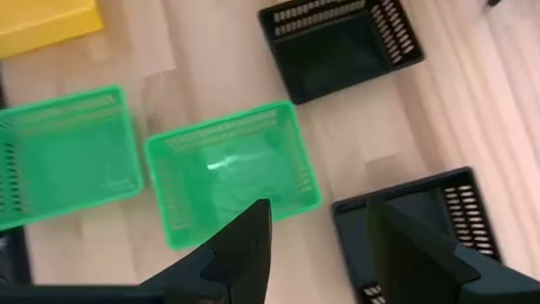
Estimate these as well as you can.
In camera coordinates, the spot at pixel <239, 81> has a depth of 41.2 cm.
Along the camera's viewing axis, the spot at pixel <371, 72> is 41.4 cm out.
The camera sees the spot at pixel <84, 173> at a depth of 39.0 cm.
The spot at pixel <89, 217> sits 38.6 cm from the camera.
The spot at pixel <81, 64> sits 41.4 cm from the camera.
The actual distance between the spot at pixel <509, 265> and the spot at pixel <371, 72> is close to 27.6 cm.
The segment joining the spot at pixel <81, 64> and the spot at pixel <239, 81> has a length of 18.5 cm.
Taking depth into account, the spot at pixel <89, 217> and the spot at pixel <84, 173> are 4.8 cm apart.
